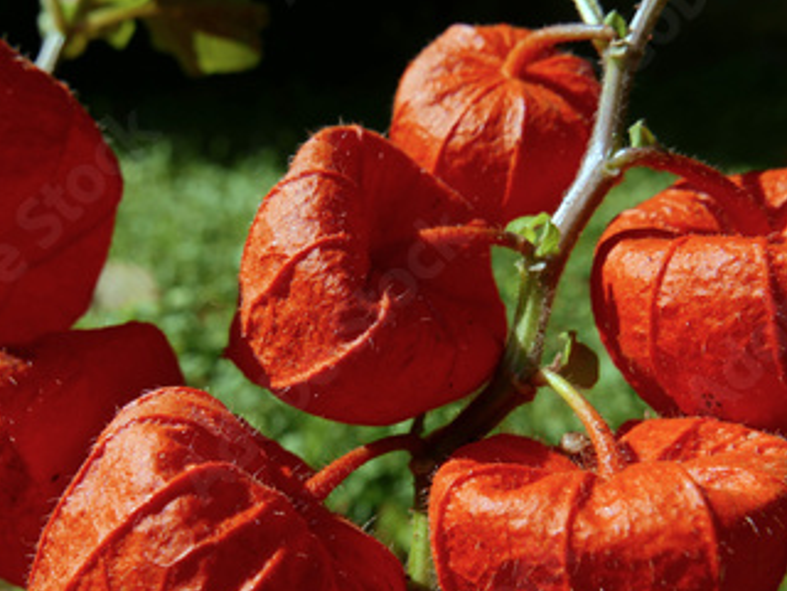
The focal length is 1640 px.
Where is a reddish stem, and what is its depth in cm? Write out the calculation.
Pixel: (704, 183)
Opposite edges: (628, 148), (771, 225)
Size in the image = sqrt((771 - 628)^2 + (225 - 148)^2) = 162 px
Physical size ≈ 2.1 cm
Depth = focal length * physical size / size in the image = 1640 * 2.1 / 162 = 21.3 cm
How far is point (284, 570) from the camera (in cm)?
18.4
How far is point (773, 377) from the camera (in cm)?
19.7
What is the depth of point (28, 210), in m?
0.206
